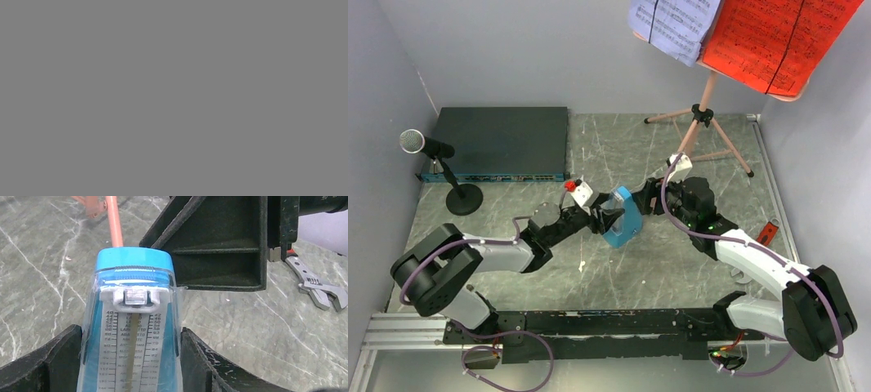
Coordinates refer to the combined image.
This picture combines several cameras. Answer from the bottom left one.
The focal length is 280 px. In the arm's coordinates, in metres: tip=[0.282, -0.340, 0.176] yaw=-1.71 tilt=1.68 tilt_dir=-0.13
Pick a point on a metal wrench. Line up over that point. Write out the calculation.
Metal wrench: pixel (317, 281)
Going straight down, the gripper lands at: (132, 331)
Offset right in the image ~ 0.300 m
Offset up in the image ~ 0.244 m
Image right, in the arm's axes = (cos(yaw), sin(yaw)) = (cos(-1.71), sin(-1.71)) = (-0.139, -0.990)
Image up, in the arm's axes = (-sin(yaw), cos(yaw)) = (0.990, -0.139)
Move = offset right * image right + offset up * image up = 0.300 * (-0.139, -0.990) + 0.244 * (0.990, -0.139) = (0.200, -0.331) m
New position = tip + move = (0.282, -0.340) + (0.200, -0.331) = (0.482, -0.671) m
Distance to move = sqrt(0.200**2 + (-0.331)**2) = 0.387 m
Already lined up (within 0.02 m)? 0.387 >= 0.02, so no
